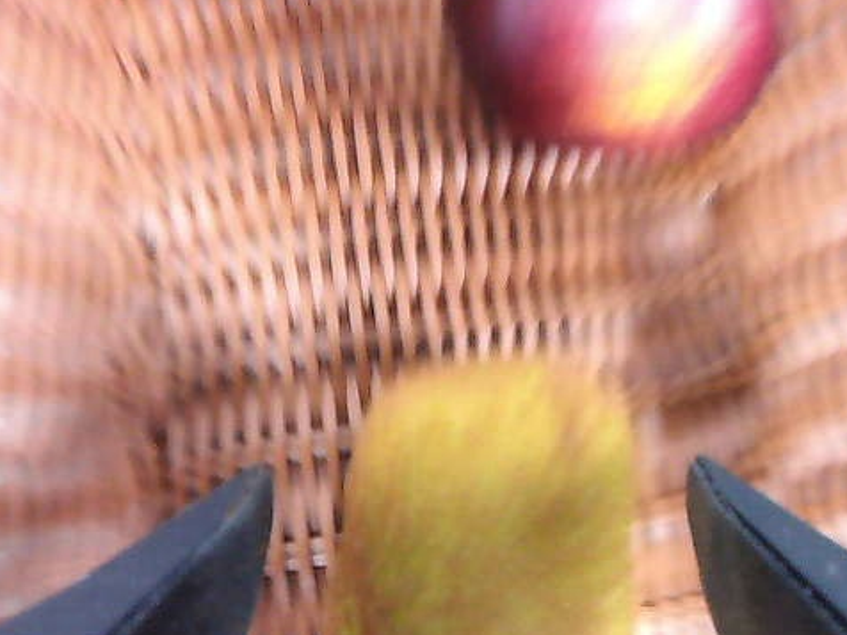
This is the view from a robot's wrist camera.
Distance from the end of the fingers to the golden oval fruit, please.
Approx. 0.4 in
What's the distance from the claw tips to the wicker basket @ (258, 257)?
Approx. 3.4 in
